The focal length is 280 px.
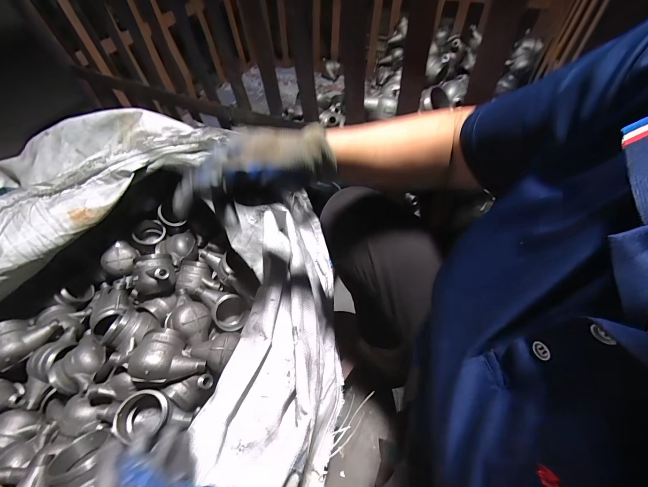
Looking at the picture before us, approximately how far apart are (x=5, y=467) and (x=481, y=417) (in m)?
0.69

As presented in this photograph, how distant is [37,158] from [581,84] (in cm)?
102.0

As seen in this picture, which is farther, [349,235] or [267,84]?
[267,84]

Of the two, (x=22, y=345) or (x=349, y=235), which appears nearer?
(x=349, y=235)

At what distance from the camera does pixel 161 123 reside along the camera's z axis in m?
0.70

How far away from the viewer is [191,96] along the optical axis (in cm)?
73.0

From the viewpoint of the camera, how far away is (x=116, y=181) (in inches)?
23.79

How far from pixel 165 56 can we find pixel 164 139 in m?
0.24

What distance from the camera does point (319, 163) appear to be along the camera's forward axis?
0.29 meters

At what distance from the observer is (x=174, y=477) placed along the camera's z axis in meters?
0.26

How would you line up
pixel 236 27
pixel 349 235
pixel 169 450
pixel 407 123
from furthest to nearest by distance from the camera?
1. pixel 236 27
2. pixel 349 235
3. pixel 407 123
4. pixel 169 450

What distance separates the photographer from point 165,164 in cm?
63.4

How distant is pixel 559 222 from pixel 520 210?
42 millimetres

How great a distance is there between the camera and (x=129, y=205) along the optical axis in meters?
0.69

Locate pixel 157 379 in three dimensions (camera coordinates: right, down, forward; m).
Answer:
(-0.296, 0.242, 0.504)

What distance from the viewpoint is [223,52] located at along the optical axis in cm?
58.7

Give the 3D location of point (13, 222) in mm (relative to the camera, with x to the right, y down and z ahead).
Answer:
(-604, -42, 552)

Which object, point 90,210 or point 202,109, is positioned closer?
point 90,210

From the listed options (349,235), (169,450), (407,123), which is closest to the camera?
(169,450)

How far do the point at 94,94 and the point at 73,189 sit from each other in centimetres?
57.5

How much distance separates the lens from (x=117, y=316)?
60.2 centimetres

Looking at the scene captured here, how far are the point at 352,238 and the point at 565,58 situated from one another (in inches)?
25.69

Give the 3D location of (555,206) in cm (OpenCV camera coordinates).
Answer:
(17.1, -2.8, 20.9)
